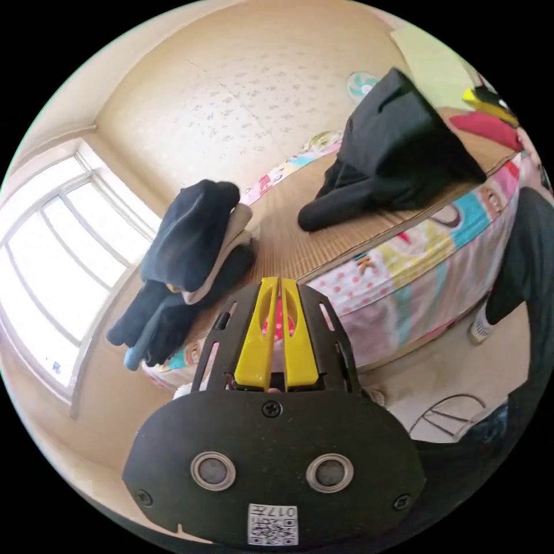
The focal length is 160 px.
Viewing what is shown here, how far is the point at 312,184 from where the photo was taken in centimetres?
50.1

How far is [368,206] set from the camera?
0.807 ft

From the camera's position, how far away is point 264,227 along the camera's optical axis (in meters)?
0.532

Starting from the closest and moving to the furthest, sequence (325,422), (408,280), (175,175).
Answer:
(325,422) < (408,280) < (175,175)

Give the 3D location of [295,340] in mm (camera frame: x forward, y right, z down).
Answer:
(77, 8, 29)

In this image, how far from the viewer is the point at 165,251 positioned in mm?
286

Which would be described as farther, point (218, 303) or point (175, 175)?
point (175, 175)

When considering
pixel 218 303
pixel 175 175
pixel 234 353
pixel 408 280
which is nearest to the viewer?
pixel 234 353

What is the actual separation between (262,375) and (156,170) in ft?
7.049

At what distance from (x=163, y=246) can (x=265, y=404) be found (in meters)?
0.354

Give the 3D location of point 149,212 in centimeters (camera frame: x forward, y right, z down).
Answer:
(126.3, -133.9, -71.6)

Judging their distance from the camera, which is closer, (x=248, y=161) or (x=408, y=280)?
(x=408, y=280)

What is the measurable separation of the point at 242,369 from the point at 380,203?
0.305m

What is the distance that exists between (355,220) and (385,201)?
64 mm

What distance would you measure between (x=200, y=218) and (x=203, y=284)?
161 mm

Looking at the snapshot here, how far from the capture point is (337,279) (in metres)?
0.219

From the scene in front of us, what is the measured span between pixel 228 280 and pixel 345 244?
0.302 meters

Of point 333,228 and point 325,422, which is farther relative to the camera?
point 333,228

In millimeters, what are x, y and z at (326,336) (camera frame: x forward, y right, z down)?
(79, 24, 27)

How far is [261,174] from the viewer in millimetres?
1382

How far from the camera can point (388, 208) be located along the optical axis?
0.219 m

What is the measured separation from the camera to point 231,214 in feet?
1.174

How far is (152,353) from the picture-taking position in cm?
37.8
